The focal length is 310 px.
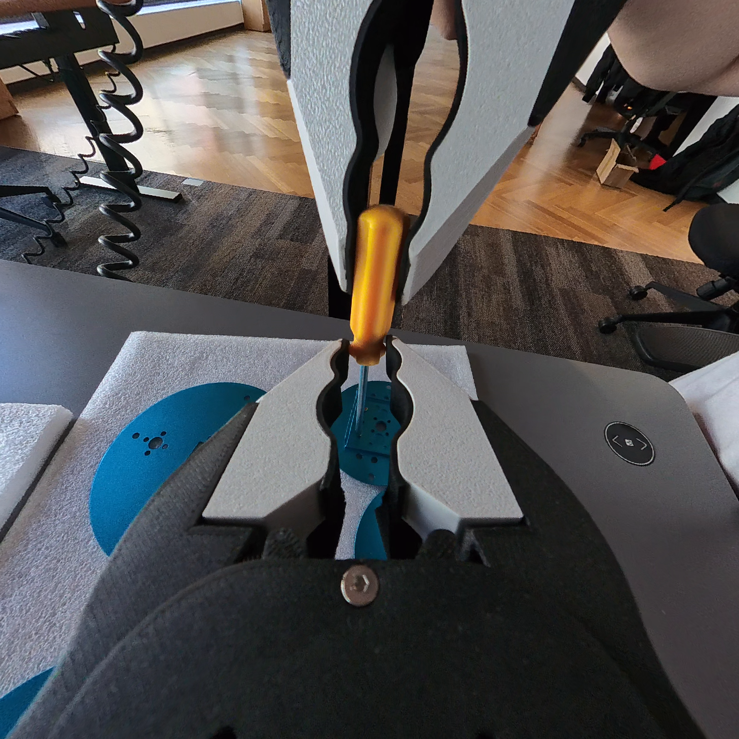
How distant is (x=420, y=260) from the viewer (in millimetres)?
105

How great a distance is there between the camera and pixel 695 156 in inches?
92.42

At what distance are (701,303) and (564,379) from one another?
1588 mm

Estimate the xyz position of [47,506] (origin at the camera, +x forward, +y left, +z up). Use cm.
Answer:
(17.5, 18.1, -7.7)

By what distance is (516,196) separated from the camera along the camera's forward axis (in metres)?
2.147

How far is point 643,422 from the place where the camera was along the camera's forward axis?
244mm

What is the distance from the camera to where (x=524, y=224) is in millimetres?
1914

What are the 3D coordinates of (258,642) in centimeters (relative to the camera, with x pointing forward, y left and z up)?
(4.4, 1.6, -3.9)

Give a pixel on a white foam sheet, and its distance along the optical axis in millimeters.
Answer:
[200,360], 243 millimeters

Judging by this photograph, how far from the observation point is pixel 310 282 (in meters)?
1.408

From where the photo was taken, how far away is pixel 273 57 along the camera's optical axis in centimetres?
403.1

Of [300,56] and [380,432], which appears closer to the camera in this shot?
[300,56]

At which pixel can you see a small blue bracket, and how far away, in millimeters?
(370, 435), 212 millimeters

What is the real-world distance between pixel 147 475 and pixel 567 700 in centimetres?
21.8

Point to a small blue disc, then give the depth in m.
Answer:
(368,472), 0.198 m

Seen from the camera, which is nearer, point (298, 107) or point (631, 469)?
point (298, 107)

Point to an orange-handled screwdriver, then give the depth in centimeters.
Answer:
(373, 272), 10.8 centimeters

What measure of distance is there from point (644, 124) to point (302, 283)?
3787mm

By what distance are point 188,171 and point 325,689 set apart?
8.479ft

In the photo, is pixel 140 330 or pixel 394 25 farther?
pixel 140 330

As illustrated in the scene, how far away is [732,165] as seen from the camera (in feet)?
7.036
